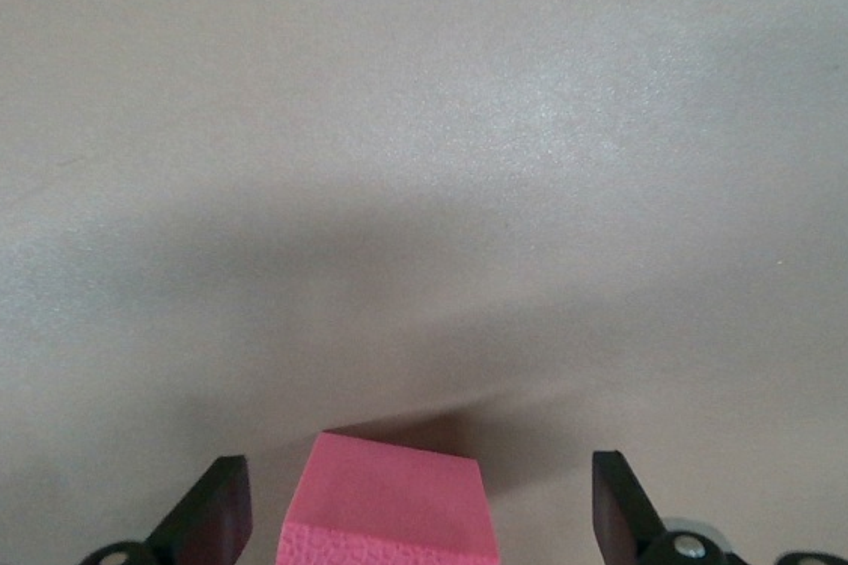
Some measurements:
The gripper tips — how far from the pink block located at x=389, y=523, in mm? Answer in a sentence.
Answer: The gap from the gripper tips to the pink block located at x=389, y=523 is around 19 mm.
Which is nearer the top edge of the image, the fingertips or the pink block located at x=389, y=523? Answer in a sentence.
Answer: The fingertips are nearer the top of the image than the pink block located at x=389, y=523.
